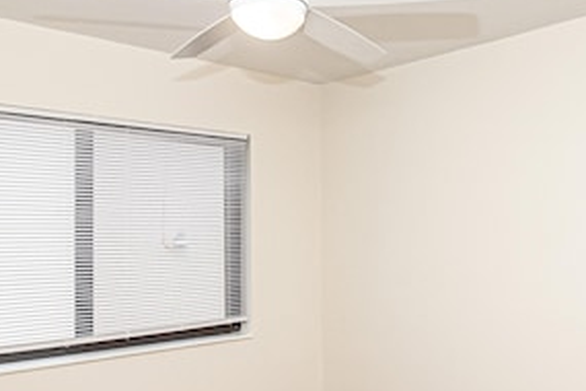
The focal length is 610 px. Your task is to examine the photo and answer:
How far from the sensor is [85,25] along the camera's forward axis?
11.1ft

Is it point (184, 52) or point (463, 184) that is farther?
point (463, 184)

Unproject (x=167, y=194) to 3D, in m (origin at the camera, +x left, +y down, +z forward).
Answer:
(0.73, 0.01, 3.86)

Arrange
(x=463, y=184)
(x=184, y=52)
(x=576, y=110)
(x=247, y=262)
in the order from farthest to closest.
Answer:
(x=247, y=262)
(x=463, y=184)
(x=576, y=110)
(x=184, y=52)

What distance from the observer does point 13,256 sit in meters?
3.34

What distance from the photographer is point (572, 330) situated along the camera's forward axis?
288cm

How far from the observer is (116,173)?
12.0 feet

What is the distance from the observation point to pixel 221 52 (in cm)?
370

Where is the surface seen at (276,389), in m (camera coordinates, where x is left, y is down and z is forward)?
(0.10, 1.34, 4.16)

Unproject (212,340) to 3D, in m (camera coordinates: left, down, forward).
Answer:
(0.49, 0.92, 3.92)

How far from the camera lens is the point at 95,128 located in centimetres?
362

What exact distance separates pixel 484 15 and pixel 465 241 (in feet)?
4.09

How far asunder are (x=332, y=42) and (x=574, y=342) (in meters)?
1.90

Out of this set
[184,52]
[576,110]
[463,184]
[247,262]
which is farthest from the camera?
[247,262]

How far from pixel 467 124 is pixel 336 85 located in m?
1.19

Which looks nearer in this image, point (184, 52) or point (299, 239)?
point (184, 52)

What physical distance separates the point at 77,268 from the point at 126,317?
396 mm

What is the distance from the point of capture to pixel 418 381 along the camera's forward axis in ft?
12.1

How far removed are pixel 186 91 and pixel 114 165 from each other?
625 millimetres

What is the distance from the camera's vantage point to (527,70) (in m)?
3.17

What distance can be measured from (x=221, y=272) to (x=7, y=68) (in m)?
1.64

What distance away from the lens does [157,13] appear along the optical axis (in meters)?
3.15

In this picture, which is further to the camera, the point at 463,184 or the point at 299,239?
the point at 299,239
